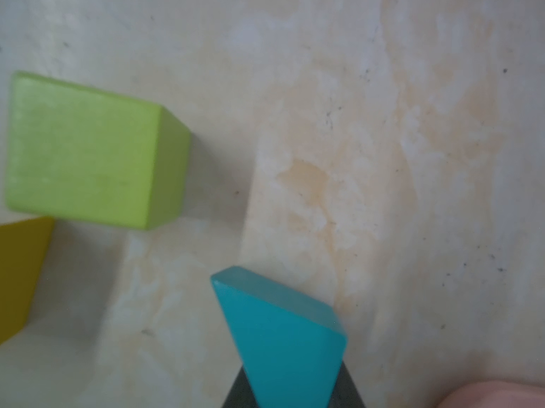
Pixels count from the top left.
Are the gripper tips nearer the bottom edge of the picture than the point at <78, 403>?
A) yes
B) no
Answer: B)
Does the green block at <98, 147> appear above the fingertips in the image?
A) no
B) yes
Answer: B)
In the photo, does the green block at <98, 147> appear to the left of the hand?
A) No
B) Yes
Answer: B)
